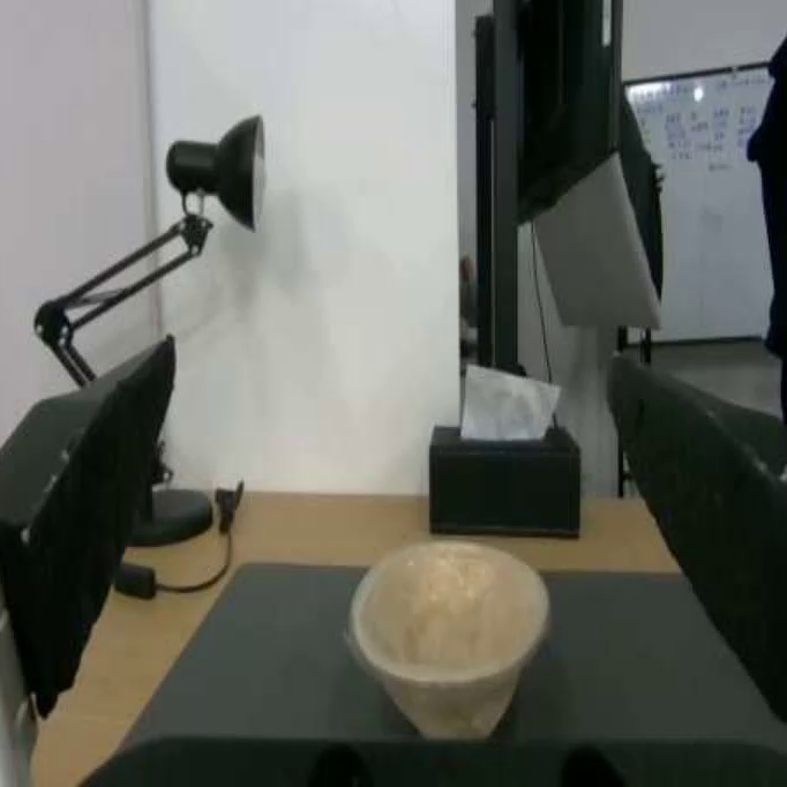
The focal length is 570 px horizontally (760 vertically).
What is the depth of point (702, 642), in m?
0.525
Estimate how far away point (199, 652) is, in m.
0.540
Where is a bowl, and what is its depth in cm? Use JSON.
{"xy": [449, 626], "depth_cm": 50.9}
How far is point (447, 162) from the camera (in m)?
0.906
